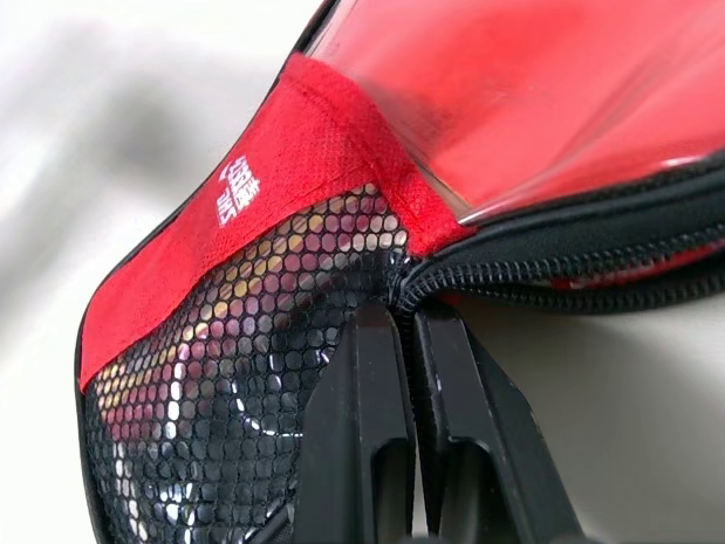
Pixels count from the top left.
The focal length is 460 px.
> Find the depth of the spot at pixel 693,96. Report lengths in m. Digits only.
0.098
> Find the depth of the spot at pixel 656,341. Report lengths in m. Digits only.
0.089
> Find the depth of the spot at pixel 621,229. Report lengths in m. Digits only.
0.069
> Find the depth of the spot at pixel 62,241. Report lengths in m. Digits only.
0.252
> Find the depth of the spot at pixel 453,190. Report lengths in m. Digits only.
0.098
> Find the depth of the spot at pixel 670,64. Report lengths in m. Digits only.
0.105
